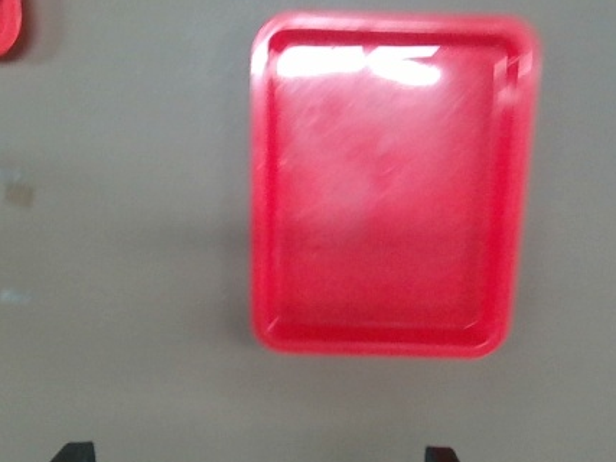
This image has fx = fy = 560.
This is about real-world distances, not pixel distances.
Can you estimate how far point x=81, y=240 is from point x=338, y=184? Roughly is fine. I get 278 millimetres.
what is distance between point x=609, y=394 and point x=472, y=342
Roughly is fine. I'd say 183 millimetres.
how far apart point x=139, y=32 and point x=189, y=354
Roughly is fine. 338 millimetres
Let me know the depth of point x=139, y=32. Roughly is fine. Approximately 549 millimetres.
